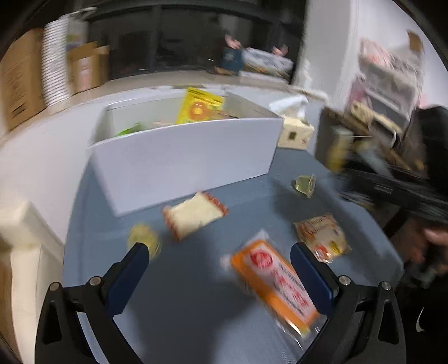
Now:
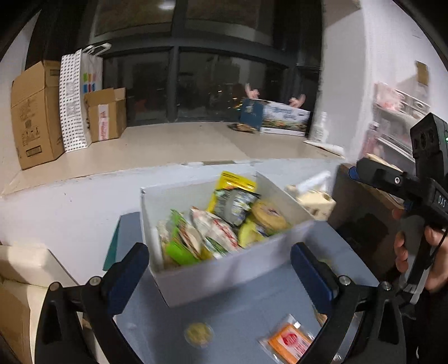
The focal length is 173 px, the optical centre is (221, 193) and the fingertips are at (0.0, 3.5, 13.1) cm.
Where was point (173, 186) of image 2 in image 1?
[137, 100]
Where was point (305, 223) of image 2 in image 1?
[269, 117]
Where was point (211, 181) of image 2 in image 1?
[177, 97]
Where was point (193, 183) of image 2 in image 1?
[158, 98]
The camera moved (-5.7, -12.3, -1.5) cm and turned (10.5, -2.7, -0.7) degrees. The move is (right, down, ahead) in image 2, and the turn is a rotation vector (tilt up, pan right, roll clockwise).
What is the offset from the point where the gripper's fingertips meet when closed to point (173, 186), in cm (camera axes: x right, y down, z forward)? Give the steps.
Match in image 1: (137, 100)
Lens distortion: too large to triangulate
Depth ~ 34.9 cm
Right of the camera ~ -9.9 cm
Down from the camera ~ -1.4 cm
From the fingertips = (right, down, depth) - fingertips = (-9.9, -1.4, 34.9) - (0.0, 3.5, 13.1) = (-9.9, -4.9, 21.8) cm
Would closing now pinch that exact spot? no
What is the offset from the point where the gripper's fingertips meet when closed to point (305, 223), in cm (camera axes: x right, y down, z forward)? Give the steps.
Match in image 1: (269, 117)
Lens distortion: too large to triangulate
Depth ~ 27.2 cm
Right of the camera ~ 14.6 cm
Down from the camera ~ 5.2 cm
From the fingertips = (right, down, depth) - fingertips = (14.6, 5.2, 27.2) - (0.0, 3.5, 13.1) = (14.6, 1.7, 14.1) cm
Would closing now pinch that exact spot? no
